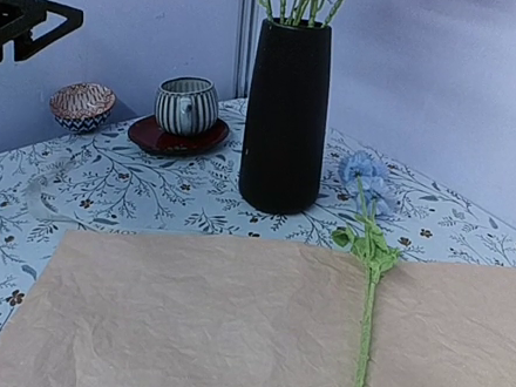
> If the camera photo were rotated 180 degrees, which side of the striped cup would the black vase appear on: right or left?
Left.
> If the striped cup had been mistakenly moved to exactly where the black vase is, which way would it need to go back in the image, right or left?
Left.
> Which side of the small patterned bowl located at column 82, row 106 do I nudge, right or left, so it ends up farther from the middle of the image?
Right.
